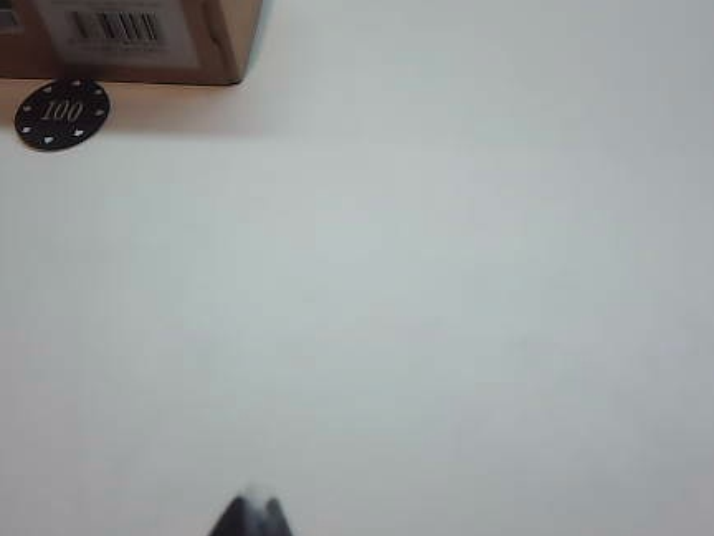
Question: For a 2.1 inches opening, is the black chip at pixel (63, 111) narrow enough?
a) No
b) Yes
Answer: b)

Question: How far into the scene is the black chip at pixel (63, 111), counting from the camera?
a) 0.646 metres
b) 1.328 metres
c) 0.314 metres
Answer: c)

